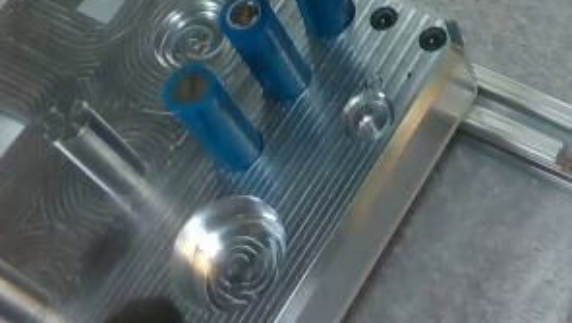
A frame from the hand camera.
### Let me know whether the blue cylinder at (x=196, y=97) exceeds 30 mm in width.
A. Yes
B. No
B

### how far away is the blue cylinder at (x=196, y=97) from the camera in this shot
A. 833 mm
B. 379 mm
B

